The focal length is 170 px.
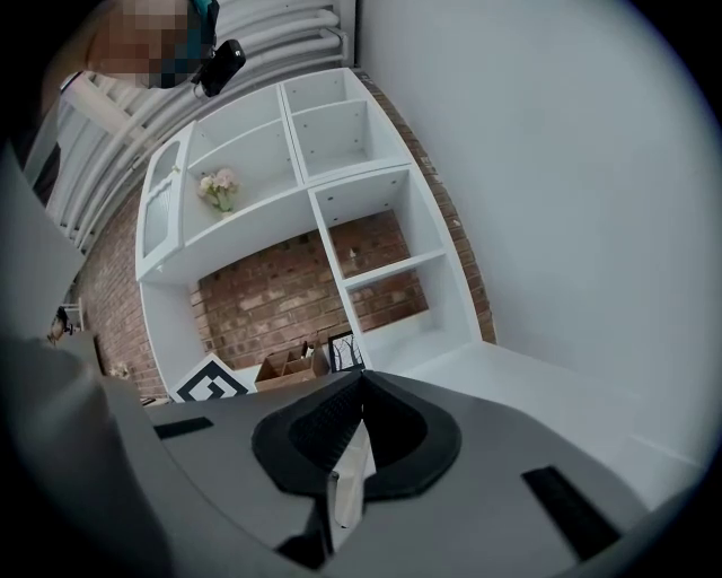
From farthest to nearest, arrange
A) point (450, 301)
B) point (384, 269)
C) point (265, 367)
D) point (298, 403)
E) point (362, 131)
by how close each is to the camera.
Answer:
point (362, 131), point (265, 367), point (450, 301), point (384, 269), point (298, 403)

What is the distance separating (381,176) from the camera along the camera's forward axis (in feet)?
1.323

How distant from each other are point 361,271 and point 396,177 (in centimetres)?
37.4

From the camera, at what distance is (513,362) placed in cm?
25.1

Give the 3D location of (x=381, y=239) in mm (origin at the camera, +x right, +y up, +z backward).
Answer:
(80, 207, -699)

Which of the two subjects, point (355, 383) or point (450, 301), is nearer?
point (355, 383)

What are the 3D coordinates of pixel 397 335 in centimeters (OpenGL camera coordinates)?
(12.6, -16.9, -59.9)

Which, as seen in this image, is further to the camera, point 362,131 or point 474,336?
point 362,131

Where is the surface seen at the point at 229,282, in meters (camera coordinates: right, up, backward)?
(-0.610, 0.029, -0.665)

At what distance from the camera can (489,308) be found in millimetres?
708

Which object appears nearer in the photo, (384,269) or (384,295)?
(384,269)

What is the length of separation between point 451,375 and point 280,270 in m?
0.697

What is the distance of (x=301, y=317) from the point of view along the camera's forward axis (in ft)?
2.214

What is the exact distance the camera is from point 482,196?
1.775 ft

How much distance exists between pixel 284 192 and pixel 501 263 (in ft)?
2.590

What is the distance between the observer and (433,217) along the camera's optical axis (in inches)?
15.31

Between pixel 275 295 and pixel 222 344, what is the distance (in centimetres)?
38.1

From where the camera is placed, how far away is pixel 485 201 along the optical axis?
53.4 centimetres

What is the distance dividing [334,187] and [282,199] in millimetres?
137

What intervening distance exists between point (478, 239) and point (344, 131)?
0.716 metres

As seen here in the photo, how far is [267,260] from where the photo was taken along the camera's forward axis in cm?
67.6

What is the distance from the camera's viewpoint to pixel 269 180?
2.002ft

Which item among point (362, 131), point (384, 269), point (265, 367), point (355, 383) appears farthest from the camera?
point (362, 131)
